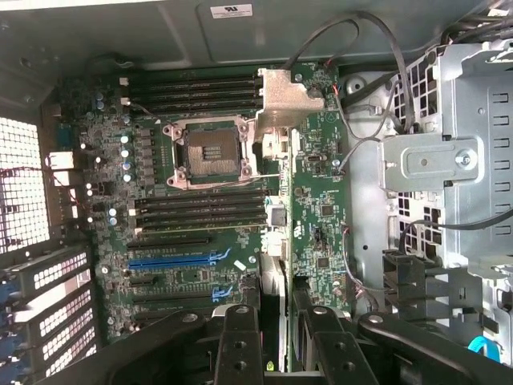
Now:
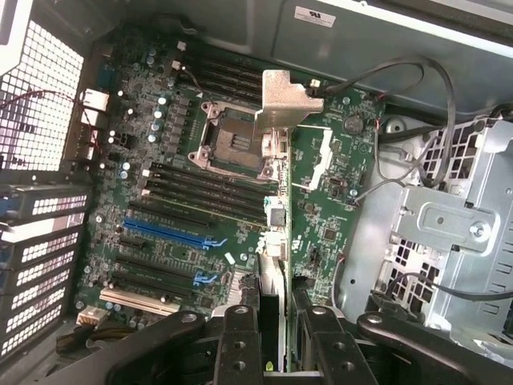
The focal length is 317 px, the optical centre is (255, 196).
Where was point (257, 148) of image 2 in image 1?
[230, 153]
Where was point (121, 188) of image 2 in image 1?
[115, 233]
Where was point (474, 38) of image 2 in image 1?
out of view
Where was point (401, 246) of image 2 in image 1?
[400, 198]
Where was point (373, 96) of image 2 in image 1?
[322, 64]
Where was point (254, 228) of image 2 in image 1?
[253, 229]
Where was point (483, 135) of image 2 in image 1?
[438, 65]
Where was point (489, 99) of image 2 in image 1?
[435, 27]
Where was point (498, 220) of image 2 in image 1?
[480, 143]
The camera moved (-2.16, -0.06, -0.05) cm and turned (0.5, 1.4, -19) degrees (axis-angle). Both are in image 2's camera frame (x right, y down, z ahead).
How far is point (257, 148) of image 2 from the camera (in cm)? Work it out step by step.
In image 1: (230, 153)
Lens distortion: small
Without the rotation = (230, 153) rotated by (-0.5, -1.4, 19) degrees = (237, 149)
Parallax in x = 237 - 257 = -20 px
Pixels from centre = 237 - 255 = -18 px
Depth = (focal length * move right - pixels from centre * move ahead) / parallax = (317 * (-2.16) - (-18) * (-0.05)) / (-20) = (-684.72 - 0.9) / (-20) = -685.62 / (-20) = 34.3 cm
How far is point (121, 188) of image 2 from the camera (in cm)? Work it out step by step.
In image 1: (115, 233)
Lens distortion: small
Without the rotation = (115, 233) rotated by (-0.5, -1.4, 19) degrees = (101, 187)
Parallax in x = 101 - 121 = -20 px
Pixels from centre = 101 - 255 = -154 px
Depth = (focal length * move right - pixels from centre * move ahead) / parallax = (317 * (-2.16) - (-154) * (-0.05)) / (-20) = (-684.72 - 7.7) / (-20) = -692.42 / (-20) = 34.6 cm
